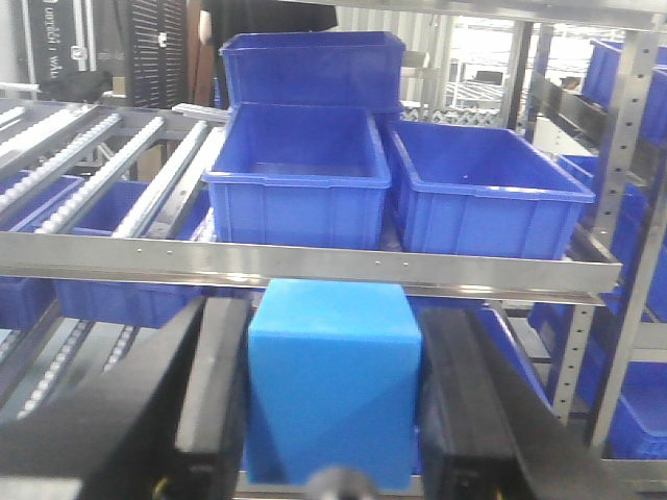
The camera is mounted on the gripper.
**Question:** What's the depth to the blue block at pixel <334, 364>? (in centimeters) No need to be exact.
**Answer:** Around 10 cm.

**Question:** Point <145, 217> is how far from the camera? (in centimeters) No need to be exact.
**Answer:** Around 124 cm.

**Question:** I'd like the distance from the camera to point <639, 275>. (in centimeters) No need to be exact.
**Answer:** Around 113 cm.

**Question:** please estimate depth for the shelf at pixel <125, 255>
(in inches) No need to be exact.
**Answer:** Around 34 in.

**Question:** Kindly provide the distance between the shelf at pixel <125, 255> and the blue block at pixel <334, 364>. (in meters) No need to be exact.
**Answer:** Around 0.85 m.

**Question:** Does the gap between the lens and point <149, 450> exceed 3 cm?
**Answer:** Yes.

